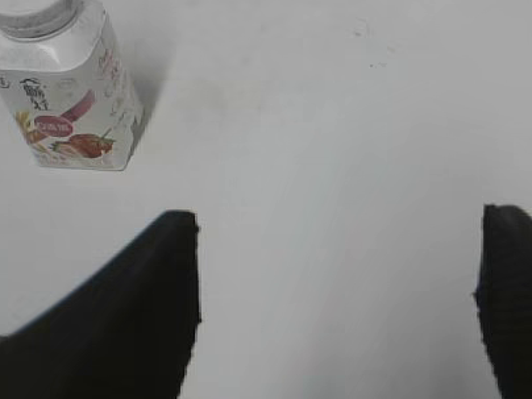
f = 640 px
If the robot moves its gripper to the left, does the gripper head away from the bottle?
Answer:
No.
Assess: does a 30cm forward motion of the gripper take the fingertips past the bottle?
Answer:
Yes.
